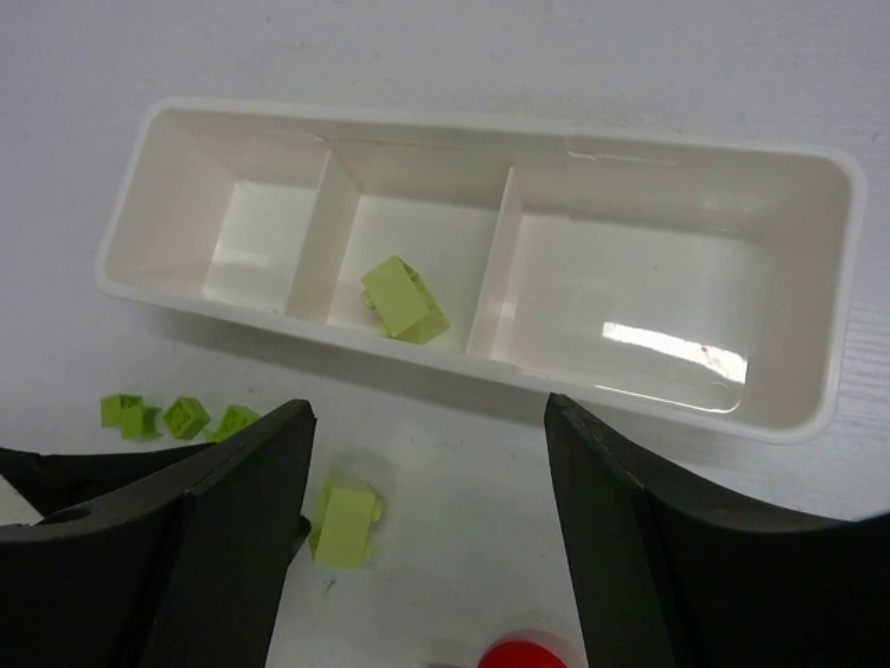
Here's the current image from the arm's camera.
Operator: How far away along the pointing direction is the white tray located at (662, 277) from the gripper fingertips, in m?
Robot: 0.091
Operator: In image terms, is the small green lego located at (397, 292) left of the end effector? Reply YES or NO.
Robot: YES.
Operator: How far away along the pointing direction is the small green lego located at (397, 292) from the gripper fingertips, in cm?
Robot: 8.2
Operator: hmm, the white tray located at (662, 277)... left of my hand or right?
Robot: right
